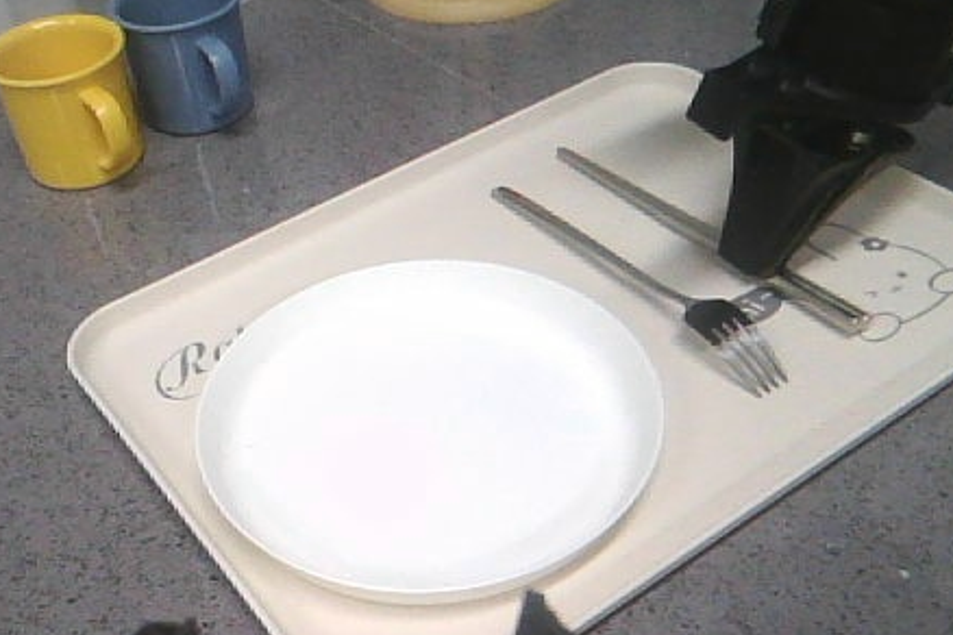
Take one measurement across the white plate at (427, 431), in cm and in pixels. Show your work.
Actual size ≈ 18.1 cm
Opposite edges: (196, 431), (662, 431)
Size in pixels = 662 − 196 = 466 px
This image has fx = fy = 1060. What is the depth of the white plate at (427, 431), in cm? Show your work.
Depth = focal length × actual size ÷ size in pixels = 1060 × 18.1 ÷ 466 = 41.2 cm
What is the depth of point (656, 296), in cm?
48.1
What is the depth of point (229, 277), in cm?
52.0
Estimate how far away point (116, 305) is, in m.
0.499
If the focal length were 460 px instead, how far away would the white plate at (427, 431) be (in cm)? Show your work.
Depth = focal length × actual size ÷ size in pixels = 460 × 18.1 ÷ 466 = 17.9 cm
